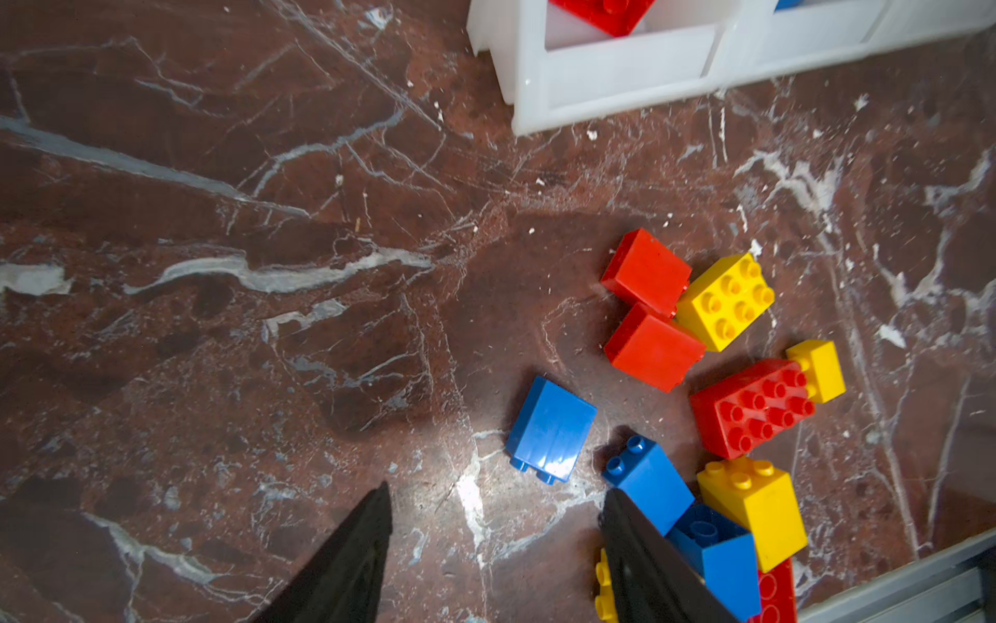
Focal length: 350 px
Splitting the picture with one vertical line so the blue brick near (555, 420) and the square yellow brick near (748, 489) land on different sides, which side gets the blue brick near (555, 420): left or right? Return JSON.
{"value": "left"}
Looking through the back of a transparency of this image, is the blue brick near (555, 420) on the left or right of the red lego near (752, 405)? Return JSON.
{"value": "right"}
